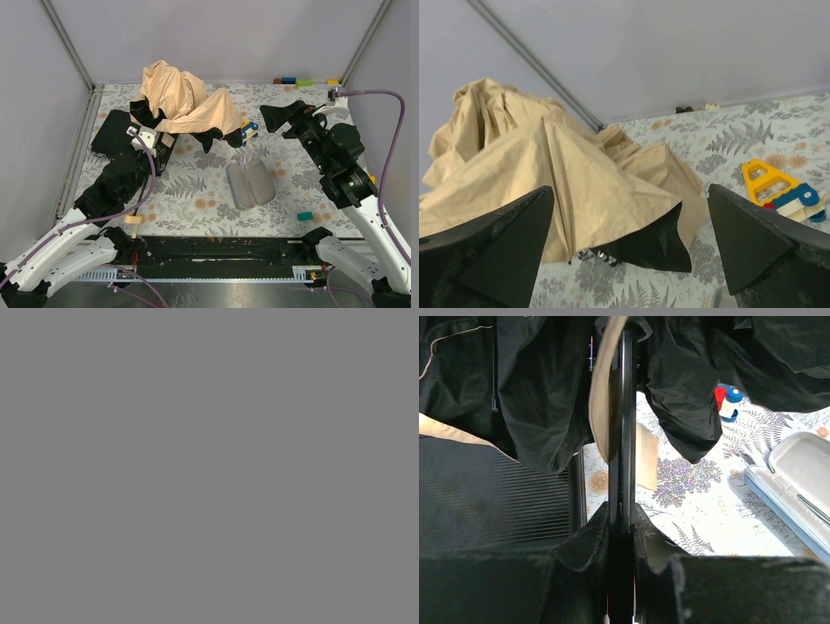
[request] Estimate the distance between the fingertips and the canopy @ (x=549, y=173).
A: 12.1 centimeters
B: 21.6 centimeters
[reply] A: 12.1 centimeters
